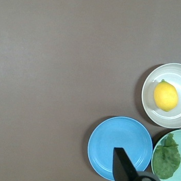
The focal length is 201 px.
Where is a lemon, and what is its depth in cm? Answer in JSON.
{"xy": [165, 95], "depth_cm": 57.0}
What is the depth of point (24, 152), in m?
0.62
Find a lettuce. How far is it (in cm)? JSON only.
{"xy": [166, 158], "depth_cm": 61.2}
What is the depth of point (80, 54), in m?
0.62
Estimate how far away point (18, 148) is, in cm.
61.7
